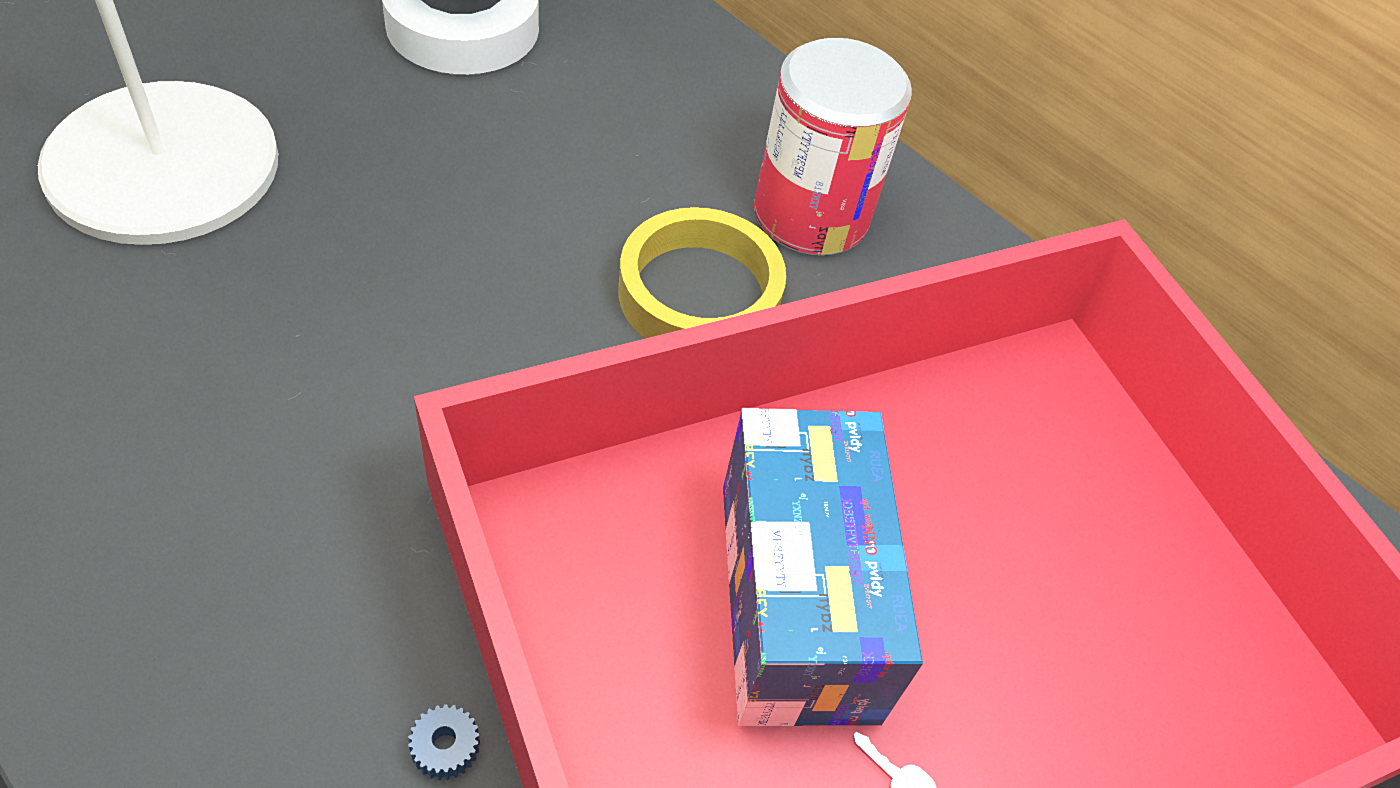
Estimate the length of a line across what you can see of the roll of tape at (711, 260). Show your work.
Actual size ≈ 9.7 cm
Opposite edges: (619, 284), (775, 245)
Apparent size = √((775 − 619)² + (284 − 245)²) = 161 px
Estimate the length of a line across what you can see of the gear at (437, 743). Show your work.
Actual size ≈ 2.9 cm
Opposite edges: (410, 750), (478, 735)
Apparent size = √((478 − 410)² + (750 − 735)²) = 70 px
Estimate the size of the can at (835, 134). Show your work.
Actual size ≈ 12.6 cm
Opposite edges: (811, 254), (854, 40)
Apparent size = √((854 − 811)² + (254 − 40)²) = 218 px
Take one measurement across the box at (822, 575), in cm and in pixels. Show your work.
Actual size ≈ 14.3 cm
Opposite edges: (812, 410), (832, 725)
Apparent size = √((832 − 812)² + (725 − 410)²) = 316 px
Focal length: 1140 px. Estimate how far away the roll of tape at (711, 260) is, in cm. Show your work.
Distance from the camera = focal length × actual size ÷ apparent size = 1140 × 9.7 ÷ 161 = 68.7 cm
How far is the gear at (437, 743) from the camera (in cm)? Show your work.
Distance from the camera = focal length × actual size ÷ apparent size = 1140 × 2.9 ÷ 70 = 47.2 cm
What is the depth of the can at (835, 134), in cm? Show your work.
Distance from the camera = focal length × actual size ÷ apparent size = 1140 × 12.6 ÷ 218 = 65.9 cm
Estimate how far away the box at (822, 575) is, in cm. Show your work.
Distance from the camera = focal length × actual size ÷ apparent size = 1140 × 14.3 ÷ 316 = 51.6 cm
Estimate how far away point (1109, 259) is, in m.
0.642
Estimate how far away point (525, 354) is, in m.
0.629
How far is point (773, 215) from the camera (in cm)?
68.4
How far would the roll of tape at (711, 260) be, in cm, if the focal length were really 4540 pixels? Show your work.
Distance from the camera = focal length × actual size ÷ apparent size = 4540 × 9.7 ÷ 161 = 273.5 cm
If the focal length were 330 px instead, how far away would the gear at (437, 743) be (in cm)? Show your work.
Distance from the camera = focal length × actual size ÷ apparent size = 330 × 2.9 ÷ 70 = 13.7 cm
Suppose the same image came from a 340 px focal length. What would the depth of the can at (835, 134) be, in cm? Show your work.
Distance from the camera = focal length × actual size ÷ apparent size = 340 × 12.6 ÷ 218 = 19.7 cm
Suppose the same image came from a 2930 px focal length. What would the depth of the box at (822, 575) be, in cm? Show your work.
Distance from the camera = focal length × actual size ÷ apparent size = 2930 × 14.3 ÷ 316 = 132.6 cm
